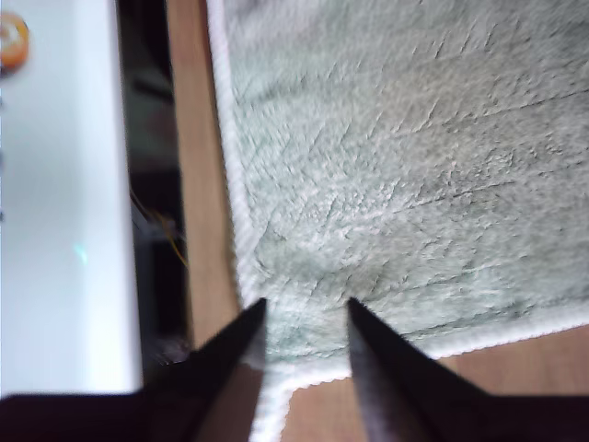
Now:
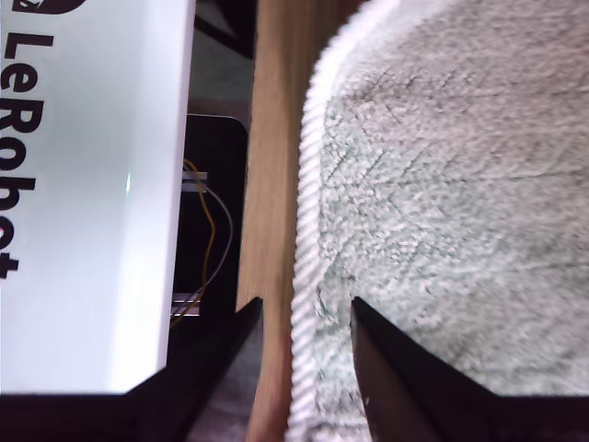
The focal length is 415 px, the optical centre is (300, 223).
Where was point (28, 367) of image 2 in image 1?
[20, 365]
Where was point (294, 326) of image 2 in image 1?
[242, 286]
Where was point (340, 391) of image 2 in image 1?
[288, 330]
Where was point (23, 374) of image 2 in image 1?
[17, 371]
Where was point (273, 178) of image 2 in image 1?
[205, 173]
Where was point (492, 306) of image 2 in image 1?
[400, 238]
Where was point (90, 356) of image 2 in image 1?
[72, 346]
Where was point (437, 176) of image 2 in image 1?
[337, 147]
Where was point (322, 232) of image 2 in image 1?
[252, 207]
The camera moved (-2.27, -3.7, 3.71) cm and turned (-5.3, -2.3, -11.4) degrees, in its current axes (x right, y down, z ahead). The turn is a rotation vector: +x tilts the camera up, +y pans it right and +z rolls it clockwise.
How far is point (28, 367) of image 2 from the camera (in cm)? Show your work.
Same point in image 1: (20, 365)
Lens distortion: small
Corrected for the turn = (20, 365) rotated by (5.3, 2.3, 11.4) degrees = (31, 267)
Shift in y = 267 − 367 = -100 px
Pixels from centre = 267 − 223 = 44 px
Depth = (focal length × move down − pixels from centre × move ahead) ÷ shift = (415 × (-3.7) − 44 × 3.71) ÷ (-100) = (-1535.5 − 163.24) ÷ (-100) = -1698.74 ÷ (-100) = 17.0 cm
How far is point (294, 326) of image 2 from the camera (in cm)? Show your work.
Same point in image 1: (242, 286)
Lens distortion: small
Corrected for the turn = (242, 286) rotated by (5.3, 2.3, 11.4) degrees = (252, 236)
Shift in y = 236 − 326 = -90 px
Pixels from centre = 236 − 223 = 13 px
Depth = (focal length × move down − pixels from centre × move ahead) ÷ shift = (415 × (-3.7) − 13 × 3.71) ÷ (-90) = (-1535.5 − 48.23) ÷ (-90) = -1583.73 ÷ (-90) = 17.6 cm
